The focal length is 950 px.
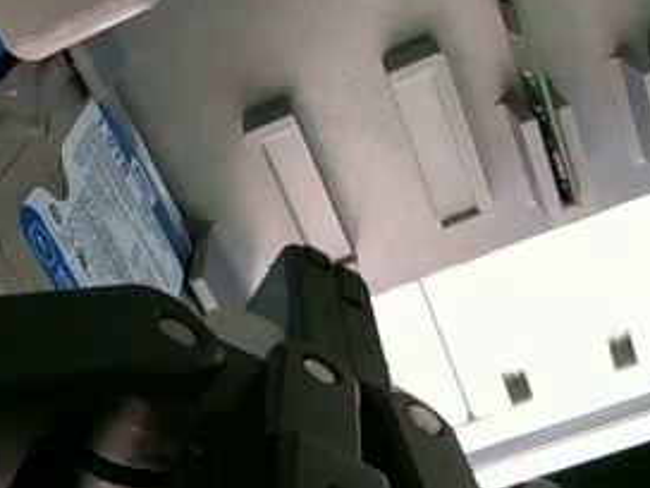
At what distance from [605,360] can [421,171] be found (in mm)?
110

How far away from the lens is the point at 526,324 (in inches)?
13.72

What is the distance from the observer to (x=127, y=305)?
111 mm

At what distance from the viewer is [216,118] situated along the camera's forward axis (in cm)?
30.2

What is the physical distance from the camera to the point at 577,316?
34.8 cm

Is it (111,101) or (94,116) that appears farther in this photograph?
(111,101)

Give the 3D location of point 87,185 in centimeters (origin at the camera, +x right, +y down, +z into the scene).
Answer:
(-6.0, -1.4, 23.6)

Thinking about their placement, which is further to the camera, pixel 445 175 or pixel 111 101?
pixel 445 175

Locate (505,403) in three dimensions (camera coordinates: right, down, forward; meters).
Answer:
(0.068, 0.061, 0.363)

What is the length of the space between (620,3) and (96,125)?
157 mm

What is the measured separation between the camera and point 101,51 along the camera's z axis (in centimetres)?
27.9

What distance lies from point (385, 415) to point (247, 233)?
7.95 inches

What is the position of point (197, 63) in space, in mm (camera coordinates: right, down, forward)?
(-39, -54, 295)

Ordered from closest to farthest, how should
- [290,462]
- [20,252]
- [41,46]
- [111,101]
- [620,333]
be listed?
1. [290,462]
2. [41,46]
3. [20,252]
4. [111,101]
5. [620,333]

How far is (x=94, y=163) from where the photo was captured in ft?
0.809

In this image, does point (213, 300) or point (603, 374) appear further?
point (603, 374)

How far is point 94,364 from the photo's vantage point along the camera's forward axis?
9.9cm

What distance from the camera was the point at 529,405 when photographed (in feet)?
1.193

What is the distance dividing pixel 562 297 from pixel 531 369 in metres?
0.031

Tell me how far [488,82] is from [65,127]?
132 millimetres

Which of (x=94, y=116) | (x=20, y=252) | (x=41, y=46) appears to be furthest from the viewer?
(x=94, y=116)

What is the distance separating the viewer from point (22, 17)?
15.3 cm

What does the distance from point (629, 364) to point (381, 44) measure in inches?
6.14
